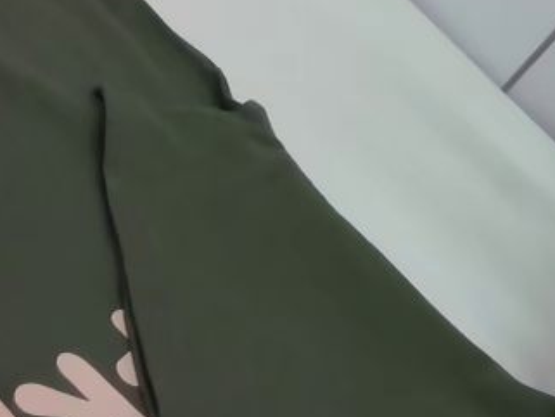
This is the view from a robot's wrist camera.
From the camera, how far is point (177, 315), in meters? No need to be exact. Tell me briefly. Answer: The depth of point (177, 315) is 0.40 m.
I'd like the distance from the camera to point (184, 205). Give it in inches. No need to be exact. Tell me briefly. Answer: Point (184, 205) sits 18 in from the camera.
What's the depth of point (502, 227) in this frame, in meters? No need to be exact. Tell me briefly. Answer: Point (502, 227) is at a depth of 0.64 m.
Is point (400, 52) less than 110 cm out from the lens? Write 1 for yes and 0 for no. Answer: 1
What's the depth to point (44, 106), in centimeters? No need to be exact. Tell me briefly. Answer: The camera is separated from point (44, 106) by 45 cm.
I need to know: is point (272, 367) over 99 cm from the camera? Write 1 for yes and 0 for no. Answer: 0
